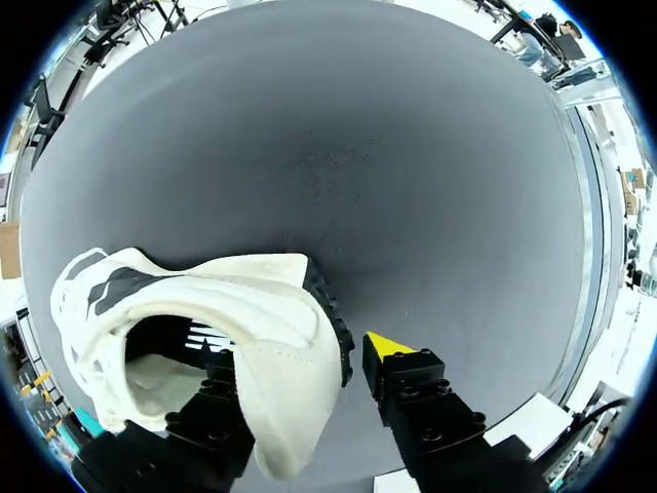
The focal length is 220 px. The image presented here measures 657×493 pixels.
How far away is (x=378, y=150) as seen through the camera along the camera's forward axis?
0.149 meters

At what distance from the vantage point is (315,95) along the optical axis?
0.464 ft

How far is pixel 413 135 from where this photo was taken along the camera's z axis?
5.90 inches

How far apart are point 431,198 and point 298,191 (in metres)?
0.104

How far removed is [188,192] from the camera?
0.462 feet

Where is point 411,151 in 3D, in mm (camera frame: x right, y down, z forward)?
(68, -80, 151)

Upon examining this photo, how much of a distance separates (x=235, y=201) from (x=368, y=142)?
0.355 ft

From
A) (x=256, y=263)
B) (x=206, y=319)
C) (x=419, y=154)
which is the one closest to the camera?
(x=206, y=319)

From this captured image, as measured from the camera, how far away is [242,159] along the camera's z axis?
142 millimetres

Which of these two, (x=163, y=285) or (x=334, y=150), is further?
(x=334, y=150)

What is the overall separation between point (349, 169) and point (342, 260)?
66 mm

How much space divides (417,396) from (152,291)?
0.119 m

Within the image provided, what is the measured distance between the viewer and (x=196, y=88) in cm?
13.1

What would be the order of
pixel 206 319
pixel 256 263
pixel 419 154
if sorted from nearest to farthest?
pixel 206 319
pixel 256 263
pixel 419 154

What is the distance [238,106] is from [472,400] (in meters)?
0.405

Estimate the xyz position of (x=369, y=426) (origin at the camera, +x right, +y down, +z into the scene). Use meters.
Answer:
(0.045, 0.185, 0.171)

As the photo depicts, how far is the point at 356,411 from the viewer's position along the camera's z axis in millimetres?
167

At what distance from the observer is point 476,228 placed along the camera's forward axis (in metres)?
0.161

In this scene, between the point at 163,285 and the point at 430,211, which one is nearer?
the point at 163,285

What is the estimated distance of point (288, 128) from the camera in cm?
14.3

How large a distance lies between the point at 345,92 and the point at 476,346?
272 mm

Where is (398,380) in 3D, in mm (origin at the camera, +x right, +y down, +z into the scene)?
(29, 51, 71)

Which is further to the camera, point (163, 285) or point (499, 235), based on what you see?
point (499, 235)
